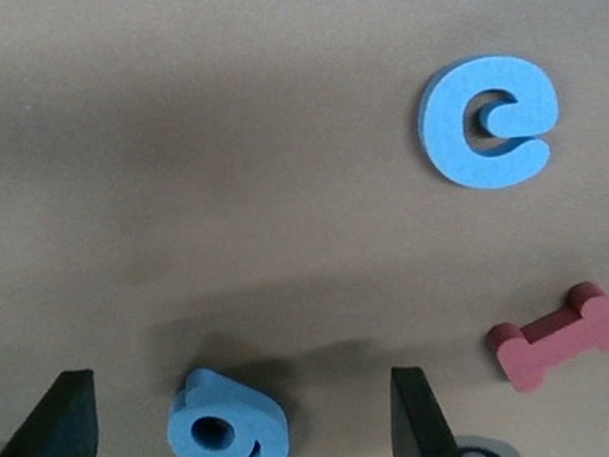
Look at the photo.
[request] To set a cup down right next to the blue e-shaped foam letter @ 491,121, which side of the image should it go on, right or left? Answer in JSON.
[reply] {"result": "right"}
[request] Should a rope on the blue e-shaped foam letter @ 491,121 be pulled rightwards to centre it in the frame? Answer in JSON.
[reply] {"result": "no"}
